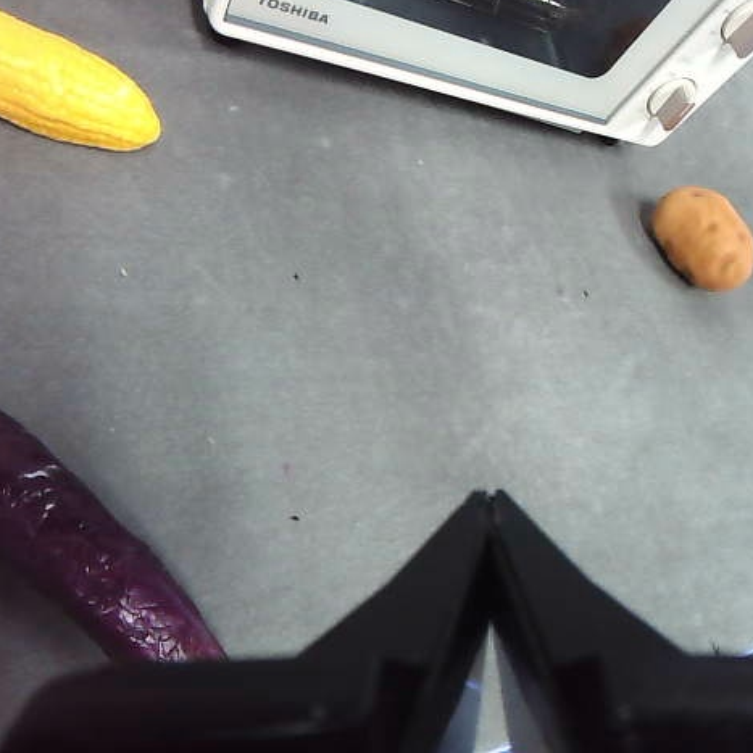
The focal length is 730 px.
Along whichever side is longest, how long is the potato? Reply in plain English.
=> Maybe 0.091 metres.
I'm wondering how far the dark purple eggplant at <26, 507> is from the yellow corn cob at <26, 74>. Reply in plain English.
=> Just about 0.203 metres.
